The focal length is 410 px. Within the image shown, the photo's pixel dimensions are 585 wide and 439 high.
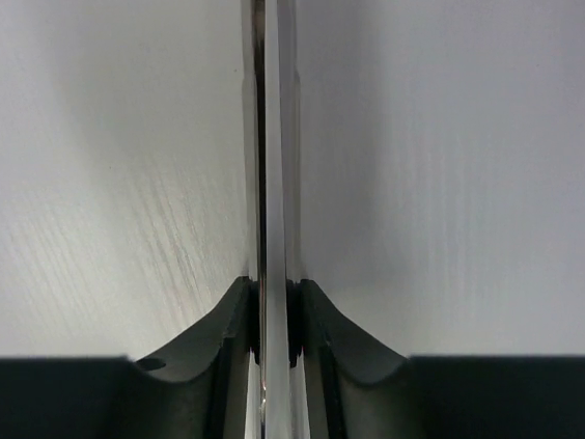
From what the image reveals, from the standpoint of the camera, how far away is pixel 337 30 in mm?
125

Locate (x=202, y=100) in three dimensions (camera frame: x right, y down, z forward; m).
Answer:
(-0.029, -0.038, 0.131)

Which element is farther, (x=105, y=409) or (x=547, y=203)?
(x=547, y=203)

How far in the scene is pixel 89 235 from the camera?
145mm

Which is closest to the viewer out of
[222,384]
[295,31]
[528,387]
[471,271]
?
[528,387]

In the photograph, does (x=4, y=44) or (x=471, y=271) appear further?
(x=471, y=271)

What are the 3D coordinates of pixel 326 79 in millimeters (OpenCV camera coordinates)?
(10, -44, 129)

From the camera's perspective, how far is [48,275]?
5.92 inches

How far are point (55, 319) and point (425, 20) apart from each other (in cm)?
17.0

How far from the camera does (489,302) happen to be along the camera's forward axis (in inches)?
6.06

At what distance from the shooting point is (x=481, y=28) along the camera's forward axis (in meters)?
0.12

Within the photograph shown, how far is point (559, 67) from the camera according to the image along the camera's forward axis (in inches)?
5.05

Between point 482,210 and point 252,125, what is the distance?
0.276ft

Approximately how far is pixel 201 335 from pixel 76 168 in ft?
0.28

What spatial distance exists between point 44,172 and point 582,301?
0.662 feet

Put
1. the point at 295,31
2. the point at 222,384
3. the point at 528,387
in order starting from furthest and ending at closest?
the point at 295,31, the point at 222,384, the point at 528,387

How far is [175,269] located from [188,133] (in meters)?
0.05

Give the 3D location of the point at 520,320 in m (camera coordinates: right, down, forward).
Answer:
(0.087, 0.039, 0.156)

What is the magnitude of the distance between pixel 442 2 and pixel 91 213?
133mm

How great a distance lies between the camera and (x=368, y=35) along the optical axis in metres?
0.12

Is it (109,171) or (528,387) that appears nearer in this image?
(528,387)

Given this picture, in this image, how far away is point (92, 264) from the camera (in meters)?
0.15

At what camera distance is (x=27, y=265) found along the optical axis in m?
0.15
